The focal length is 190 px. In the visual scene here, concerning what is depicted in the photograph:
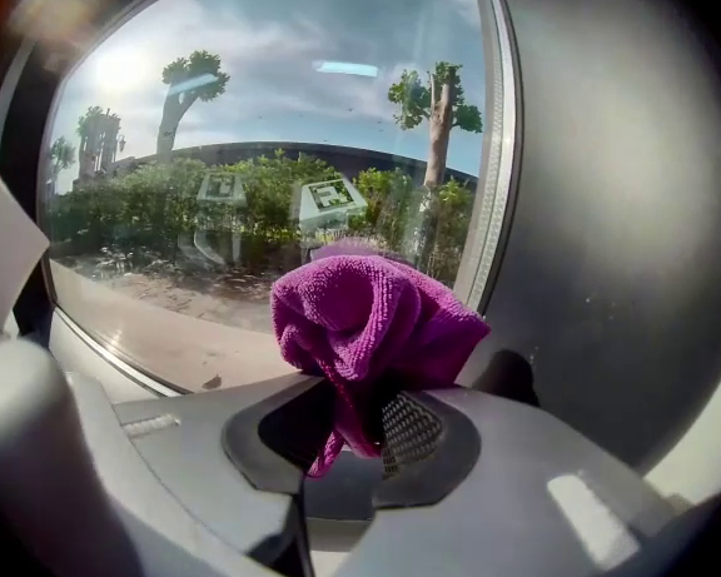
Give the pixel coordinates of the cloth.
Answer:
(368,326)

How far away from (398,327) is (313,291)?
0.127 ft

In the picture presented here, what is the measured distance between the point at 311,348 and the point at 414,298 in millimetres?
54

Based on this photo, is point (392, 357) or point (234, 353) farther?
point (234, 353)

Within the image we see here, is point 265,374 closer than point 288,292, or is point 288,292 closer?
point 288,292

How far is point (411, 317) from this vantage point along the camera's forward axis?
0.08 metres

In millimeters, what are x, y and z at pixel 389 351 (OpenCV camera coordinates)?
(13, 27, 81)

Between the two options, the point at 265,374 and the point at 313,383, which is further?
the point at 265,374

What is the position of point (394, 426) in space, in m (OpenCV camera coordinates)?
(0.017, 0.070, 0.084)

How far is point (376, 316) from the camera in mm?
74

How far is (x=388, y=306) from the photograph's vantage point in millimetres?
74

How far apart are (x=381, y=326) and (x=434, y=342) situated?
1.03 inches

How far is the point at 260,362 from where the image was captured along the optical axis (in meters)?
0.36

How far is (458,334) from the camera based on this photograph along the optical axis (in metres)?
0.08

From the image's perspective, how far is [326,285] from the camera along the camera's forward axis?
78 millimetres

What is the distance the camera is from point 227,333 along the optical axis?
43.1 centimetres

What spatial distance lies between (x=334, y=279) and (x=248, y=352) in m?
0.41

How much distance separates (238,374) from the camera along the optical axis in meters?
0.31
